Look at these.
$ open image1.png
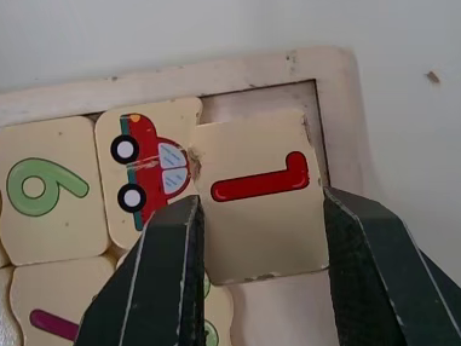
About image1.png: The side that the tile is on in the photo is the left.
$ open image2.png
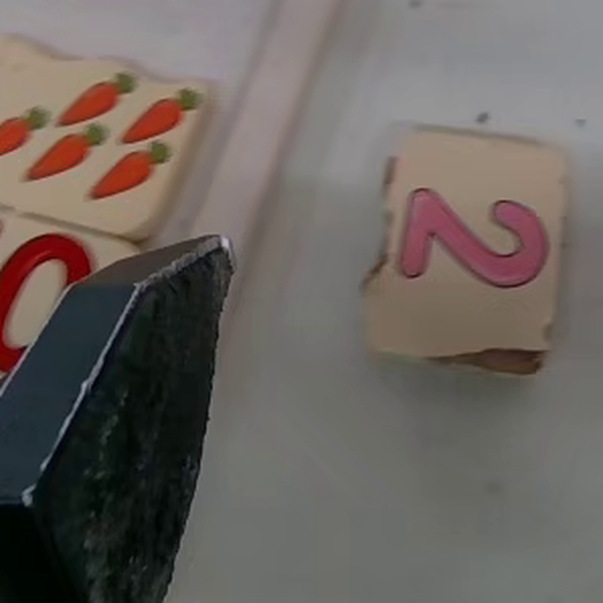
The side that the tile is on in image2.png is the right.
